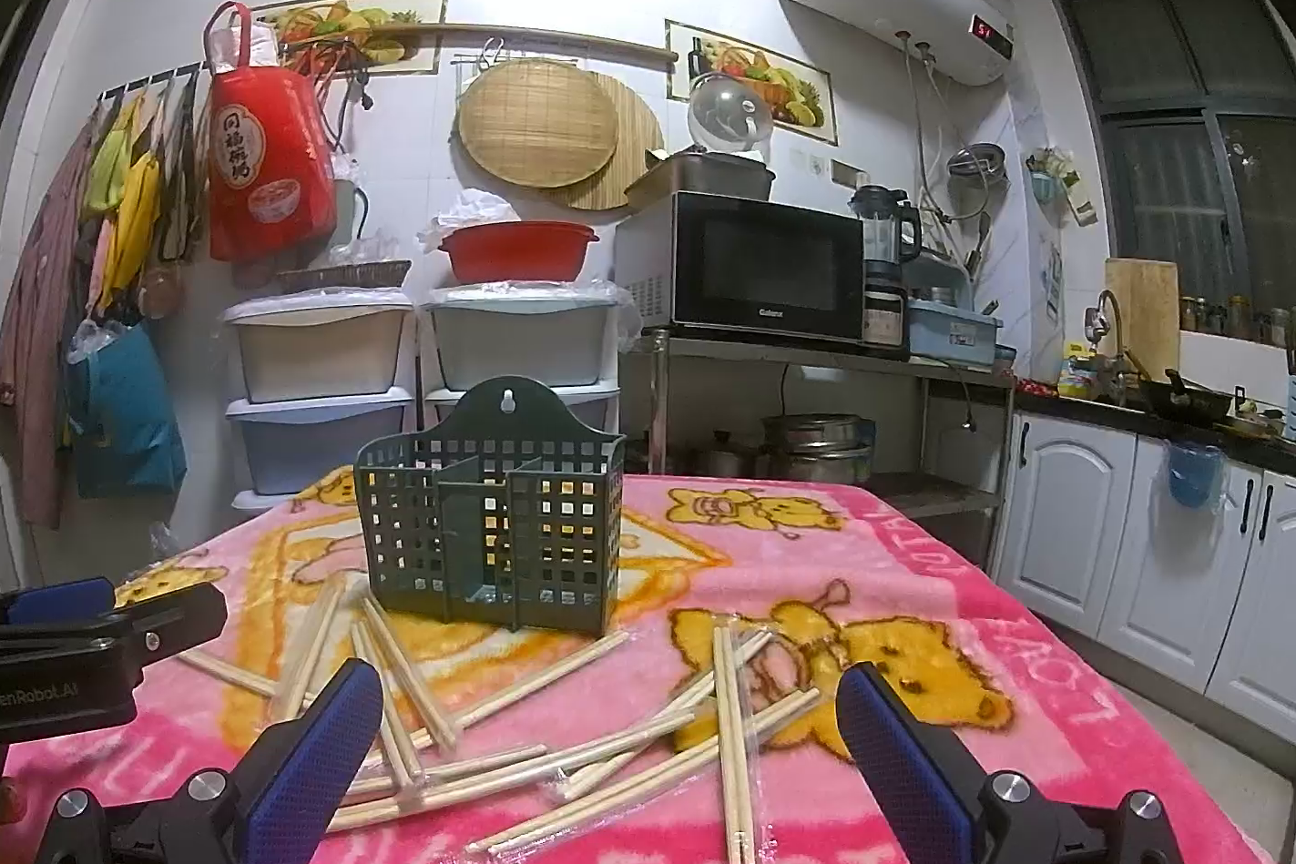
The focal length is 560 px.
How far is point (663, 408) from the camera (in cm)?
97.1
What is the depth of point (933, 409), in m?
1.651
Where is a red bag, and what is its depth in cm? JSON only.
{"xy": [274, 199], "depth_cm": 80.0}
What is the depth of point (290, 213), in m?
0.833
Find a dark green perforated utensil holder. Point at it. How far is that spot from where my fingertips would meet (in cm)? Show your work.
Where the fingertips would meet: pixel (614, 667), depth ≈ 12.9 cm
Dark green perforated utensil holder: pixel (491, 516), depth ≈ 36.4 cm
Forward = object depth - fingertip depth = 36.4 - 12.9 = 23.5 cm
Right of the fingertips ≈ -7.9 cm
Down from the fingertips ≈ -3.4 cm
Total distance = √(forward² + right² + down²) = √(23.5² + (-7.9)² + (-3.4)²) = 25.0 cm
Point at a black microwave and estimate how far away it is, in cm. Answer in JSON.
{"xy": [704, 261], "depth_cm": 94.7}
